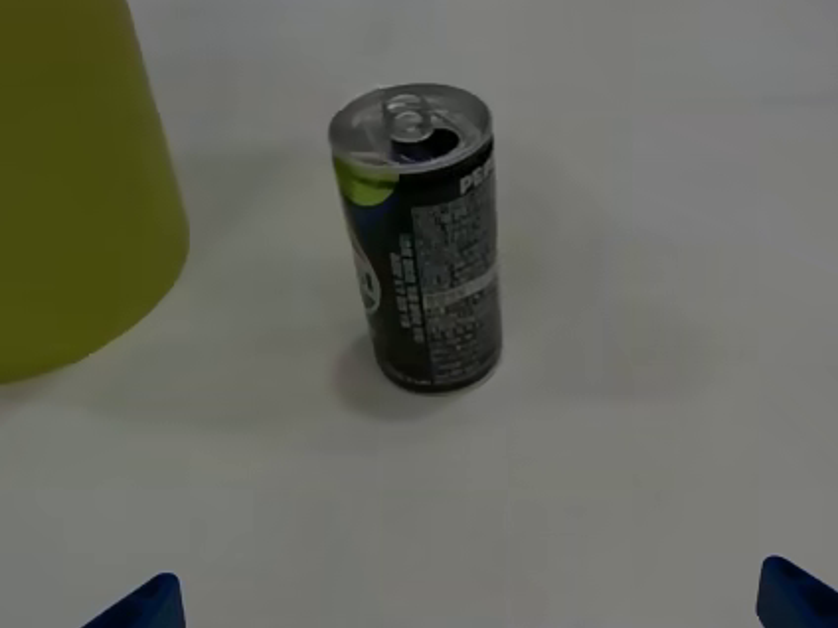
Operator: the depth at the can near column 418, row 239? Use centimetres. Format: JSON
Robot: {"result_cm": 24.7}
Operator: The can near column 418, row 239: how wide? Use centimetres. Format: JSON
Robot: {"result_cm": 4.9}
